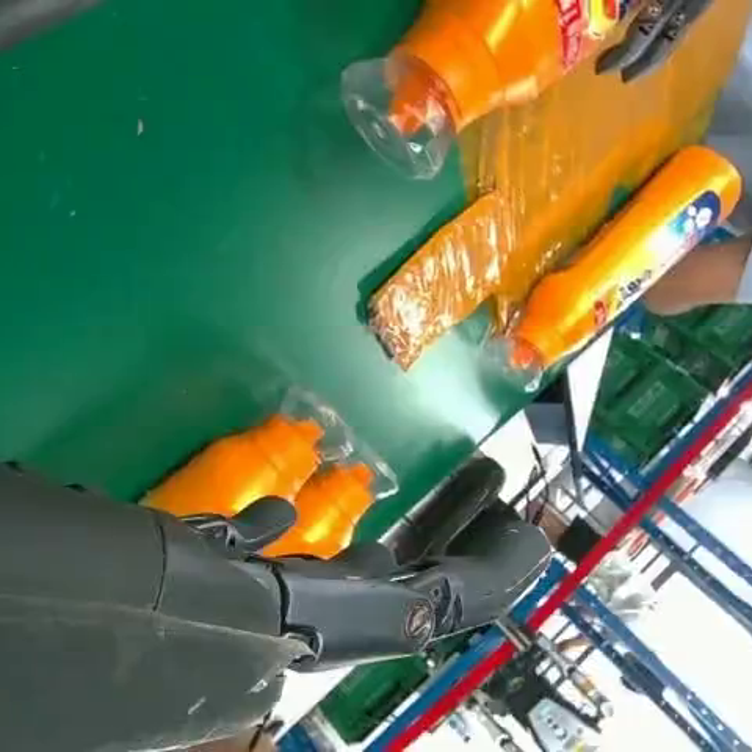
(1) Determine the physical width of the bottle near (x=682, y=202).
Solution: approx. 6.5 cm
(2) What's the biggest dimension of the bottle near (x=682, y=202)?
Solution: approx. 26.4 cm
(3) What's the distance to the bottle near (x=682, y=202) from the camera position?
Solution: approx. 60.0 cm
